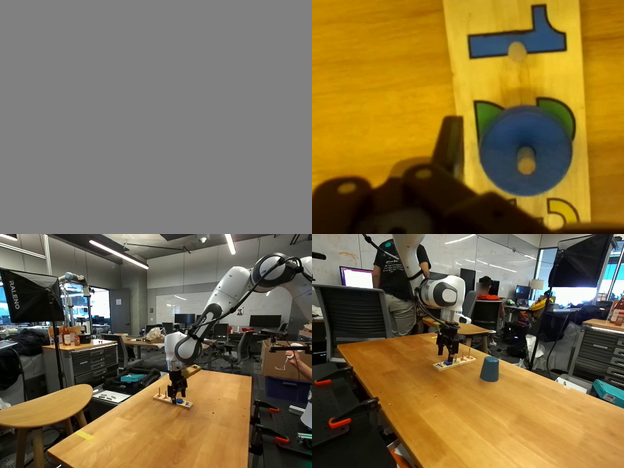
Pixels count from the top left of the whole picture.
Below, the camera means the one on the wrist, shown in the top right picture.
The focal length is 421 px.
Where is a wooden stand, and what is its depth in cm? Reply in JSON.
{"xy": [480, 13], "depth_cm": 17.3}
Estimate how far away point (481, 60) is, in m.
0.177
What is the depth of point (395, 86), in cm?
18.6
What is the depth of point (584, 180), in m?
0.189
